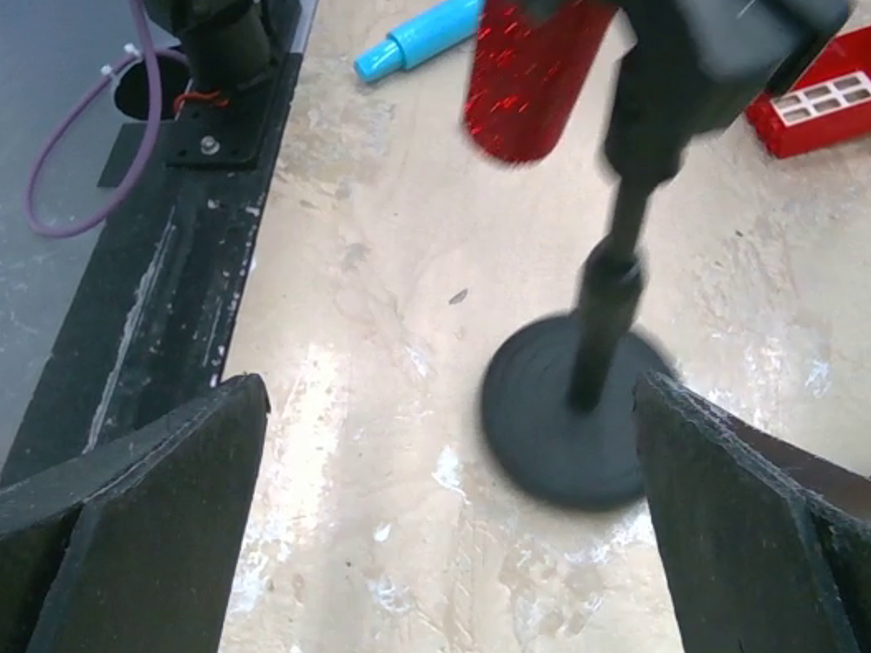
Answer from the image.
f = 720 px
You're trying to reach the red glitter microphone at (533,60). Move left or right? I'm going with right.
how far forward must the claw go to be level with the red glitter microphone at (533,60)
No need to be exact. Around 0.11 metres forward.
